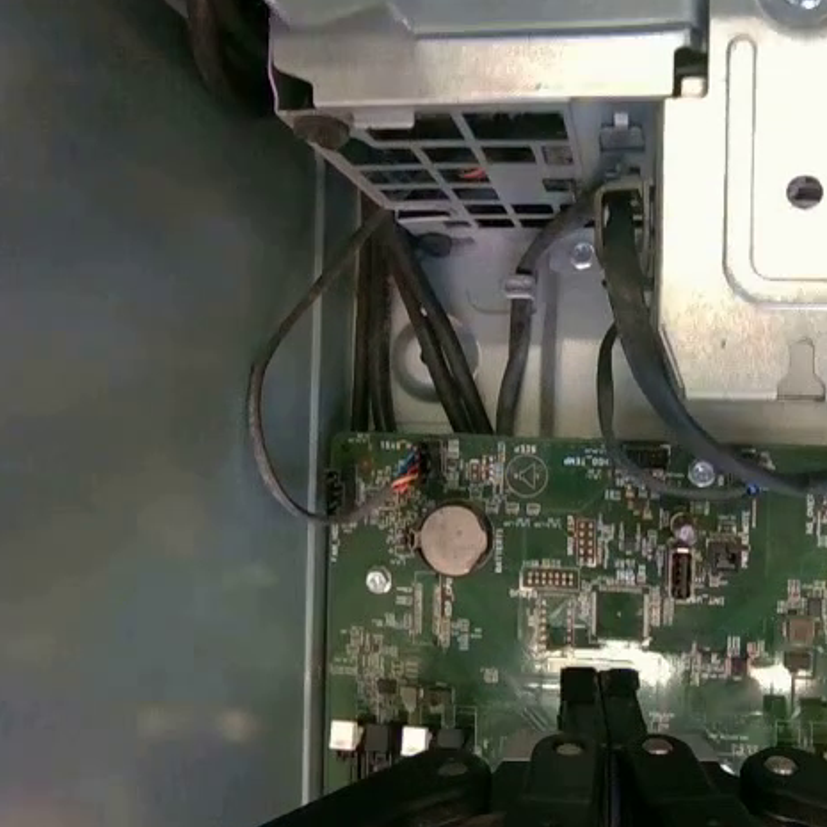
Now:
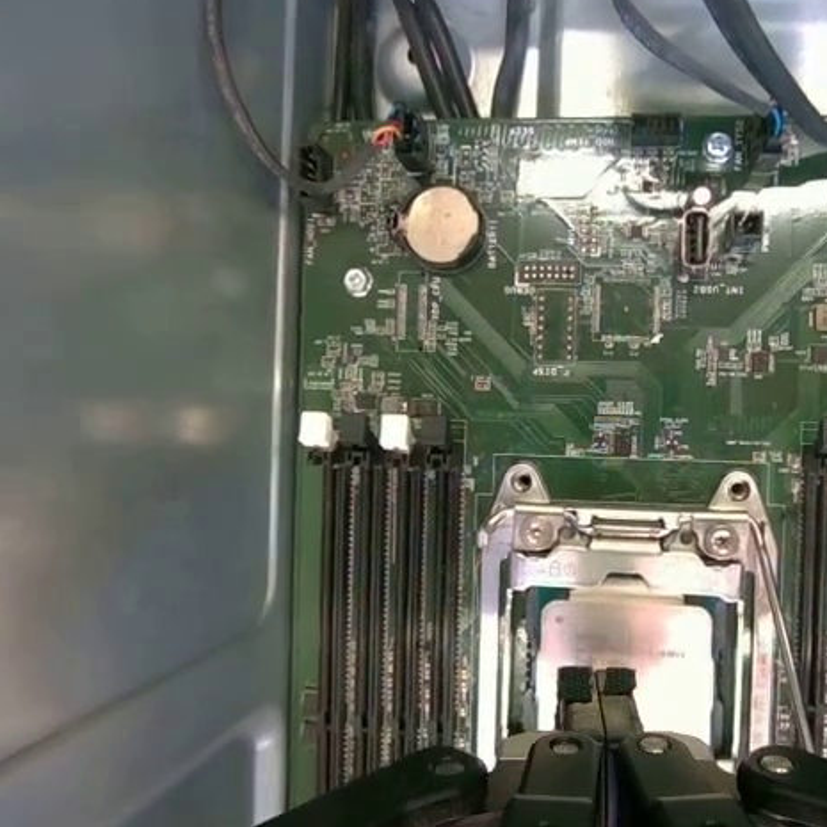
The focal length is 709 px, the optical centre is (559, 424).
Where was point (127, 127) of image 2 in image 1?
[185, 567]
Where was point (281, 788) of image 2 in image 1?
out of view
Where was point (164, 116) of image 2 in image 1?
[214, 531]
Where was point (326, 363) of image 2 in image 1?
[350, 651]
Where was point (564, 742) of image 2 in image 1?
on the gripper
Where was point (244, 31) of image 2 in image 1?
[277, 394]
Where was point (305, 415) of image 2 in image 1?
[334, 724]
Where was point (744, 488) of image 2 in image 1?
hidden
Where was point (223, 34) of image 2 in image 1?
[260, 424]
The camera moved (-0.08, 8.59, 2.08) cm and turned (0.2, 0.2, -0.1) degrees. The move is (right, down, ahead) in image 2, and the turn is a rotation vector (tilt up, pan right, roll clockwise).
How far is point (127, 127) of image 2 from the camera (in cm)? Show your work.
In image 1: (185, 567)
Lens distortion: small
Without the rotation = (185, 567) rotated by (-0.2, -0.2, 0.1) degrees = (181, 569)
Parallax in y = 569 − 127 = 442 px
Pixels from centre = 569 − 424 = 145 px
Depth = (focal length × move down − pixels from centre × move ahead) ÷ parallax = (709 × 8.59 − 145 × 2.08) ÷ 442 = (6090.31 − 301.6) ÷ 442 = 5788.71 ÷ 442 = 13.1 cm
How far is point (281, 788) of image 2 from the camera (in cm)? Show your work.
In image 1: out of view, so can't triangulate
Depth ≈ 19.2 cm
